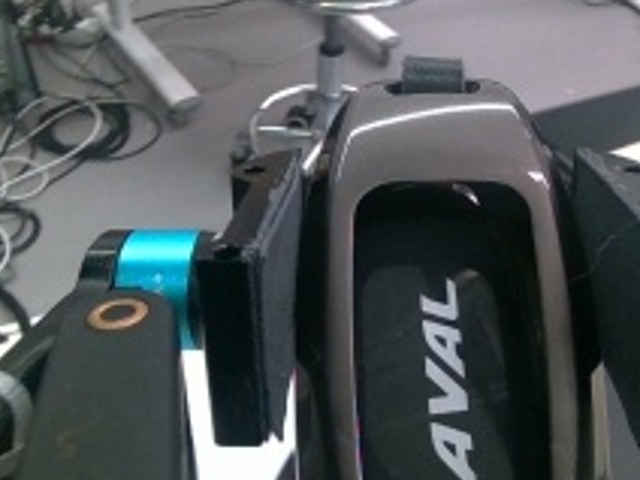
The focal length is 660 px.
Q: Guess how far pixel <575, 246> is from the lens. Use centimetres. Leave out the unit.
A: 9
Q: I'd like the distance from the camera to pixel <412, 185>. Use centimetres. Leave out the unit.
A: 10
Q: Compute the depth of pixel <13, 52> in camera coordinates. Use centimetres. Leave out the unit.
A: 143
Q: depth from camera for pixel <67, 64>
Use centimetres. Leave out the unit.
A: 165
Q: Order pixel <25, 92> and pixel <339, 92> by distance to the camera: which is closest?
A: pixel <339, 92>
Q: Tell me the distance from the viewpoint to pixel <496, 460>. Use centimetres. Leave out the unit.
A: 9
